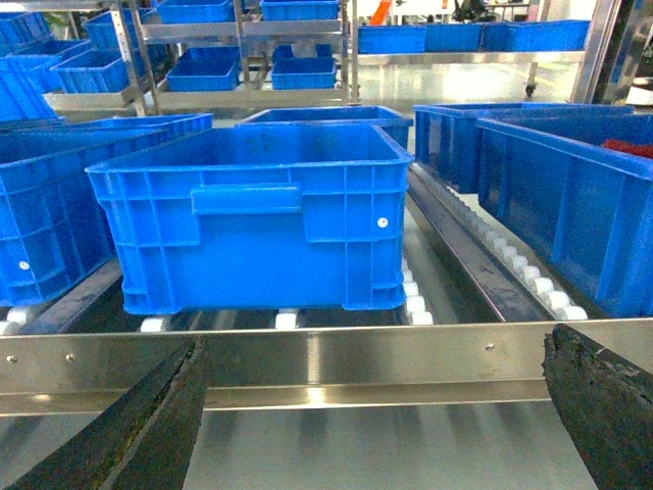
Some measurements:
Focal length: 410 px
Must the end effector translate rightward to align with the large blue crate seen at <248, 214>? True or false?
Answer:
false
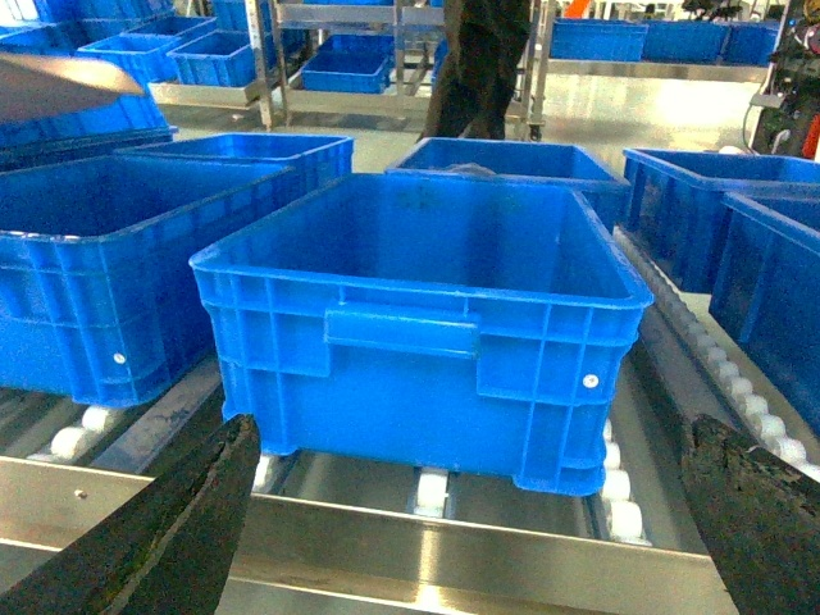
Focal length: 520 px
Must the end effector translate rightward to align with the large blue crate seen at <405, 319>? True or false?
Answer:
false
